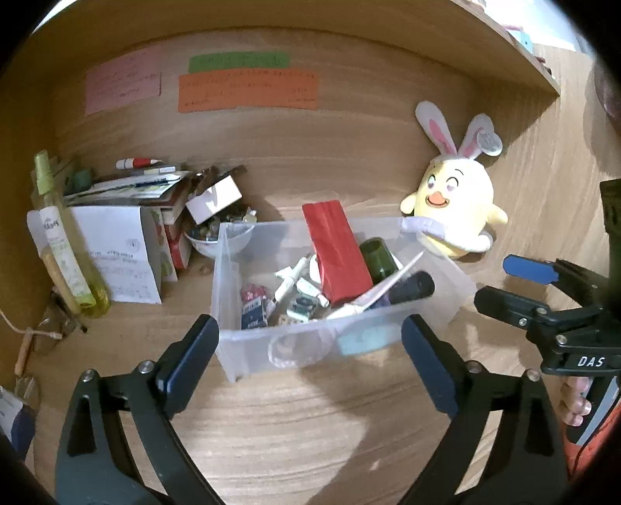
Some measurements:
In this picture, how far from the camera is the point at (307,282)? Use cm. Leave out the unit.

28.7

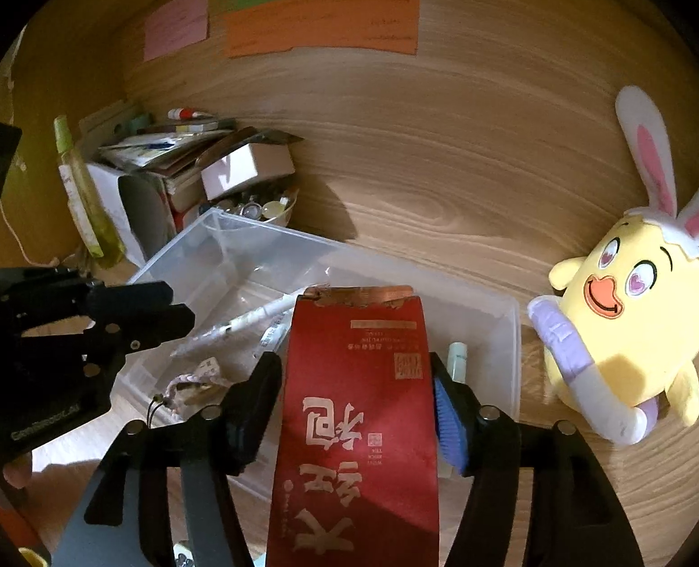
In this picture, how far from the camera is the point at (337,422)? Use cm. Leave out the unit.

8.6

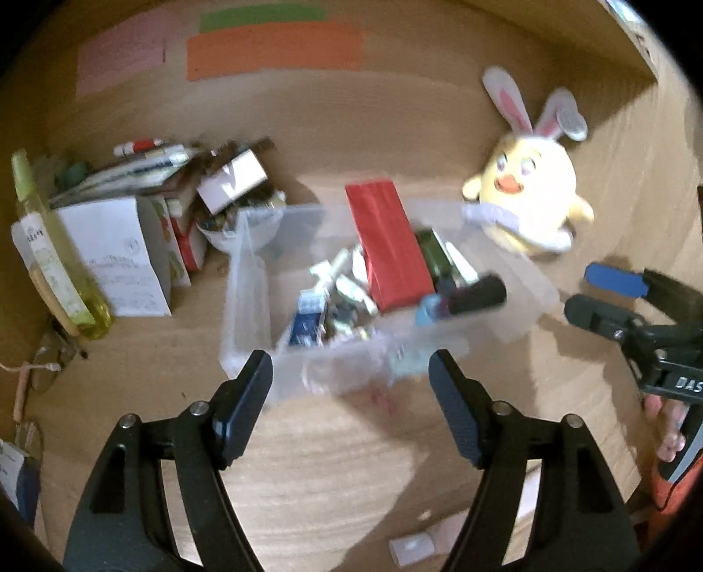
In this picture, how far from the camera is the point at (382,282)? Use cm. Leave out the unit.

23.4

